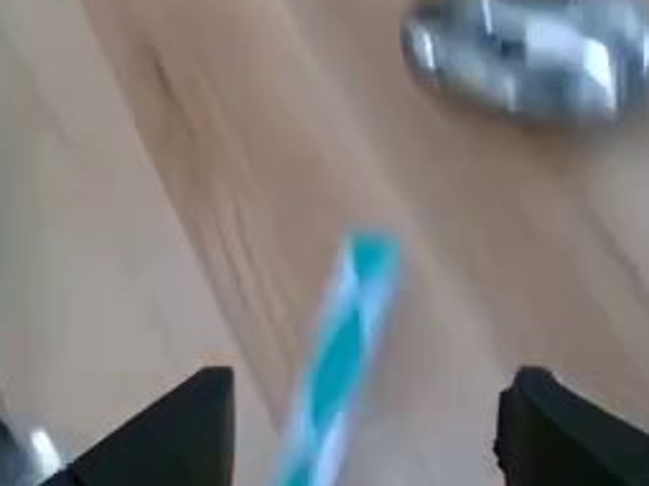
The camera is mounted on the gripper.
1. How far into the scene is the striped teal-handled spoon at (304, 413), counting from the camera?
about 152 mm
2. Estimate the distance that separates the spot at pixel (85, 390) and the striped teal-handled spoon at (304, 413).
about 43 mm
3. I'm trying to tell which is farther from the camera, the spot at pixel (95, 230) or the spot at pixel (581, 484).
the spot at pixel (95, 230)
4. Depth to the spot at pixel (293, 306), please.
about 166 mm
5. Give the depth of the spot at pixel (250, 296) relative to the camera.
about 167 mm
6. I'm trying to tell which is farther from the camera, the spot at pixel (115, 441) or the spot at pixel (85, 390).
the spot at pixel (85, 390)
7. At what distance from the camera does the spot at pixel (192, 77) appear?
about 193 mm
